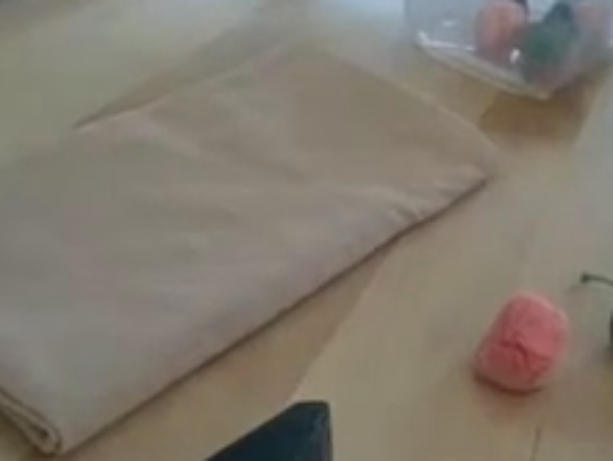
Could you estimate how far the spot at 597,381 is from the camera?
29.3 centimeters.

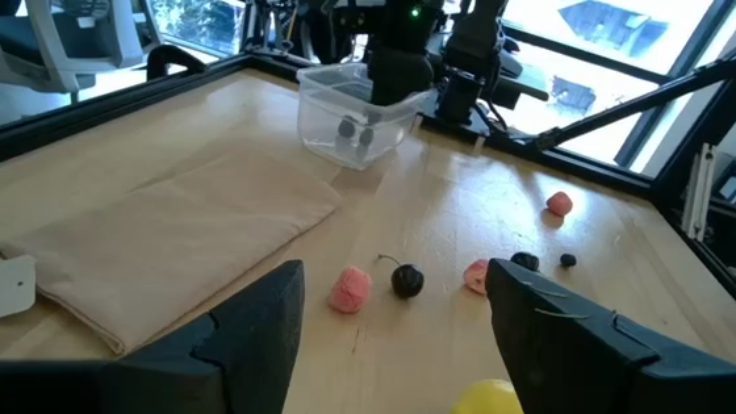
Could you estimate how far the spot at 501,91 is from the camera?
89.3 centimeters.

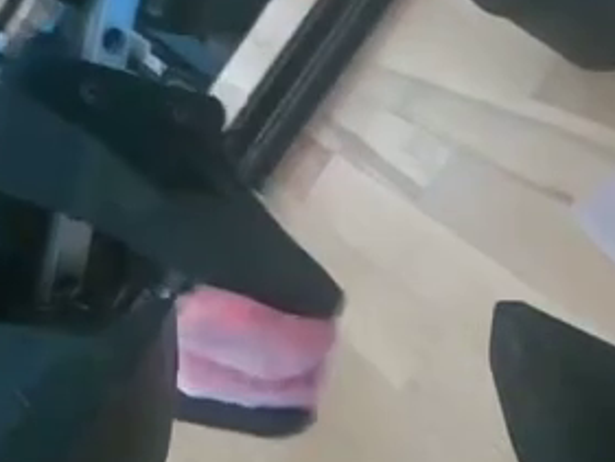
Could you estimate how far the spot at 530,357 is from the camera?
9.4 centimeters.

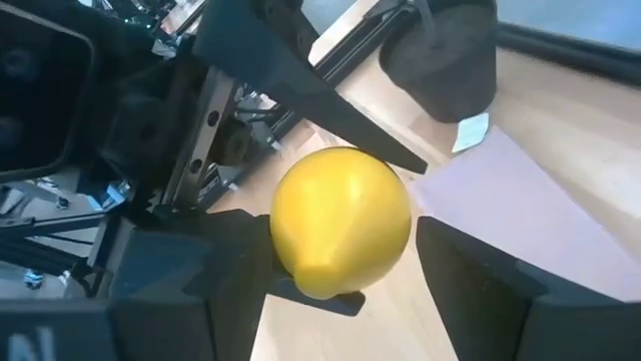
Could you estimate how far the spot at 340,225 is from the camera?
8.5 centimeters.

